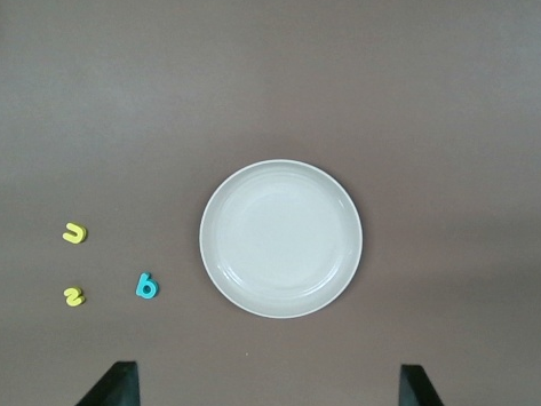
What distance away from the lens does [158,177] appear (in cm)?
57.0

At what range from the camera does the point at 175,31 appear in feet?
1.783

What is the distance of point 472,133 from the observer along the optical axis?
0.524m

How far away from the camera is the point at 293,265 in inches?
22.17

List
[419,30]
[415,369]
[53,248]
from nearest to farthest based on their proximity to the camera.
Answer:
1. [415,369]
2. [419,30]
3. [53,248]

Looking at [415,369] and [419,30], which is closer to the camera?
[415,369]

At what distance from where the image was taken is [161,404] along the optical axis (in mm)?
615

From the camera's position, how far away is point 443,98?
52.2 centimetres

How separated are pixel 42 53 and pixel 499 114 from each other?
0.562 m

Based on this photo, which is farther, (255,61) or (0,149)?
(0,149)

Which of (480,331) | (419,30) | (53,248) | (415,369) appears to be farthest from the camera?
(53,248)

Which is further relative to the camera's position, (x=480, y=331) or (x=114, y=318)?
(x=114, y=318)

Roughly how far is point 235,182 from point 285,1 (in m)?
0.222

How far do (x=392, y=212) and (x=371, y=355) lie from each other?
0.637 feet

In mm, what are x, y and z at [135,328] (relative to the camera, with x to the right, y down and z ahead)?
(-180, 169, 603)

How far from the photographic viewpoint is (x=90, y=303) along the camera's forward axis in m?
0.604

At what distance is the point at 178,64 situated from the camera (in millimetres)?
548

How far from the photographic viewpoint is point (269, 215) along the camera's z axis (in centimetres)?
55.6

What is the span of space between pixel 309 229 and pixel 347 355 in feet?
0.588

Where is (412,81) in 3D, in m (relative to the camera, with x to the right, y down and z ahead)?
(0.170, -0.146, 0.523)

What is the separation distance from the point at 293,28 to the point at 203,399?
1.640 feet

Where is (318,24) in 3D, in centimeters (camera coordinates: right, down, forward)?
(5.7, -21.1, 52.5)

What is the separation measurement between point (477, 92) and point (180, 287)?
447 mm
